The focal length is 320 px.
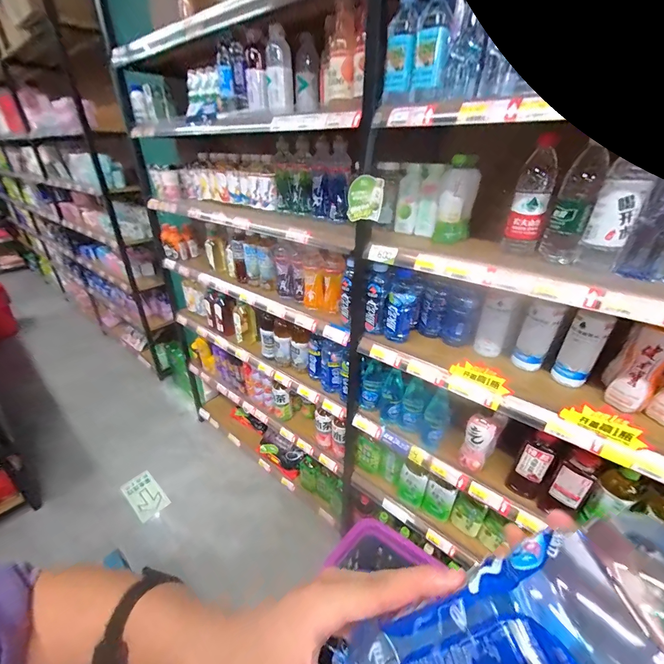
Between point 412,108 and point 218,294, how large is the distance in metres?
1.100

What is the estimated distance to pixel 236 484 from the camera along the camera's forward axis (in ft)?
5.897

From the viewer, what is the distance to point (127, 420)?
2182 mm

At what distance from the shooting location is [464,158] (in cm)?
69.0

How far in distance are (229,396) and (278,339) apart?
0.623m

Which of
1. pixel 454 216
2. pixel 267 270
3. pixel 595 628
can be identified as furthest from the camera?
pixel 267 270

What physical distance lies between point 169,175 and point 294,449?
1.430 m

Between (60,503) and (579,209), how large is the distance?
2471 millimetres

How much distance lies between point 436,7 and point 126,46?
113.7 centimetres

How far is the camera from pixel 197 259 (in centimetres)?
154.1

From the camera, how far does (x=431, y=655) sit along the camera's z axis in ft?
0.499

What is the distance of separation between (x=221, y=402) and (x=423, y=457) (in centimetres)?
159.7

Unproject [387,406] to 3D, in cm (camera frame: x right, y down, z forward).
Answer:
(17.8, 24.0, 102.4)

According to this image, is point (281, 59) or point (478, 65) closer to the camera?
point (478, 65)

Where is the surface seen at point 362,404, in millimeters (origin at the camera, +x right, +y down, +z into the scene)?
(102, 243, 1069)

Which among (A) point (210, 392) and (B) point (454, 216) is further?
(A) point (210, 392)

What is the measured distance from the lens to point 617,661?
12.5 cm

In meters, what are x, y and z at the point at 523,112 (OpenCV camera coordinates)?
(0.299, -0.343, 0.496)

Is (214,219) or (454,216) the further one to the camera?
(214,219)

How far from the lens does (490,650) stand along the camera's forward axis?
5.44 inches

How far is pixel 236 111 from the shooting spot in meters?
0.922

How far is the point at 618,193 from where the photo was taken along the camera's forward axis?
528mm

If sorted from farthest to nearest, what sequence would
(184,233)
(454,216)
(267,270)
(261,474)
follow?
(261,474) → (184,233) → (267,270) → (454,216)
